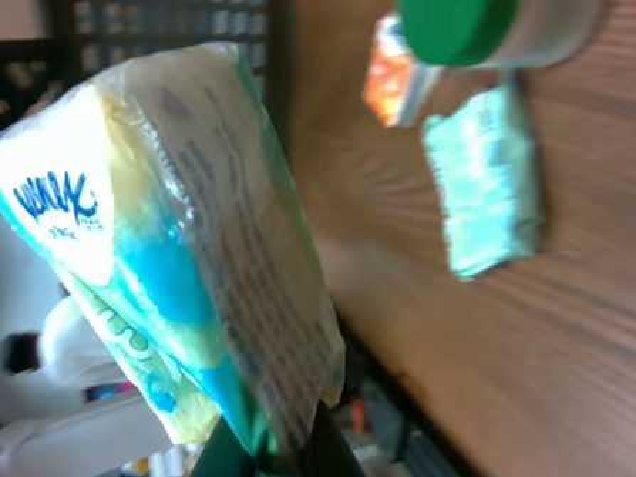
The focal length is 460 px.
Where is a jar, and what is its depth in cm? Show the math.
Position in the image: (461, 33)
Opposite edges: (404, 34), (591, 34)
Size in the image = 591 - 404 = 187 px
Real size ≈ 9.5 cm
Depth = focal length · real size / size in the image = 460 · 9.5 / 187 = 23.4 cm
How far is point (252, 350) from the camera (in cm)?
7.3
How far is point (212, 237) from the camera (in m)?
0.068
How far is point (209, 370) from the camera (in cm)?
6.8
